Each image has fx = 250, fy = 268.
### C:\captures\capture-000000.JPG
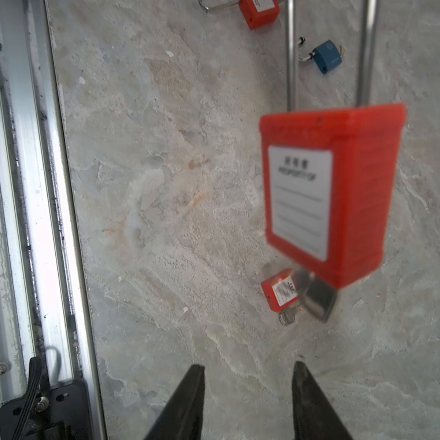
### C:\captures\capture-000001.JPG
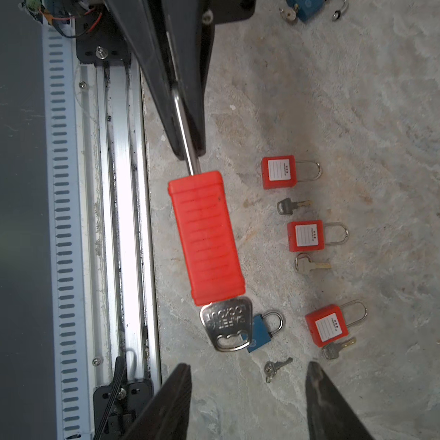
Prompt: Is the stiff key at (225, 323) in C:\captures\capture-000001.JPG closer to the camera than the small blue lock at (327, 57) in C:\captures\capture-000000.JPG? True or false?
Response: true

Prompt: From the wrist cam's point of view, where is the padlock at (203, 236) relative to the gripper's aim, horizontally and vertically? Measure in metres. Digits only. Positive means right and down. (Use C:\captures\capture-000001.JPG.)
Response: (-0.013, -0.047)

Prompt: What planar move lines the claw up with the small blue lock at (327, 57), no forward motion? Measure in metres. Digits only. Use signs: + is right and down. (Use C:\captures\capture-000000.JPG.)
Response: (0.137, -0.149)

